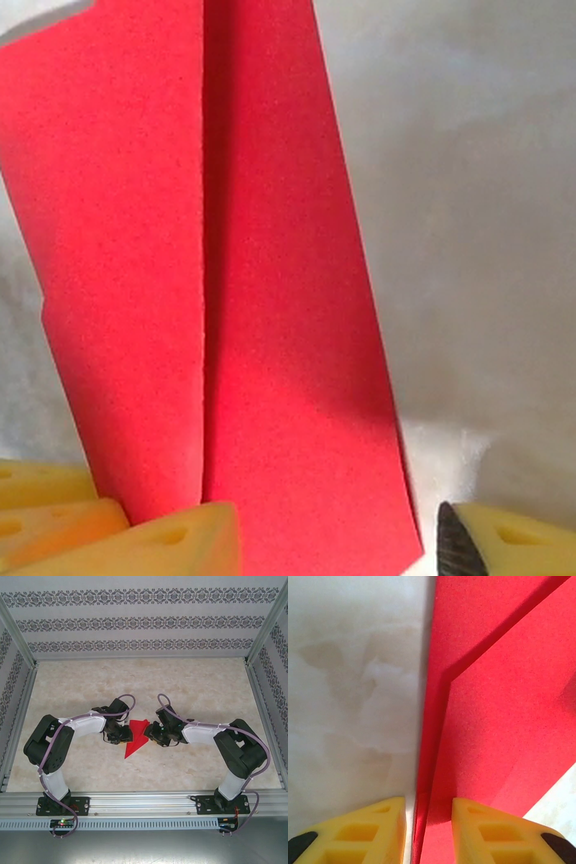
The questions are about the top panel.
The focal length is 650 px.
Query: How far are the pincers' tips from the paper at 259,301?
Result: 39 mm
